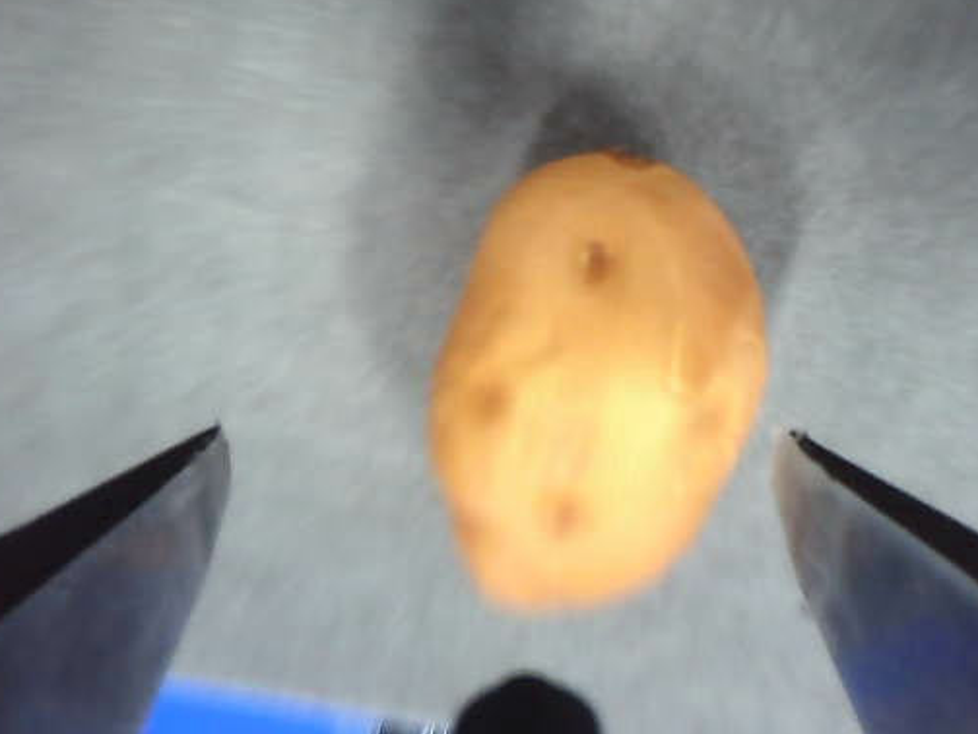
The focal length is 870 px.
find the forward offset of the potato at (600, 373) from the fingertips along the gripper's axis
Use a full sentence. Along the gripper's pointing direction, the potato at (600, 373) lies ahead of the fingertips by 2.5 centimetres.
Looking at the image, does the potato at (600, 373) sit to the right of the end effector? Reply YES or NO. YES.
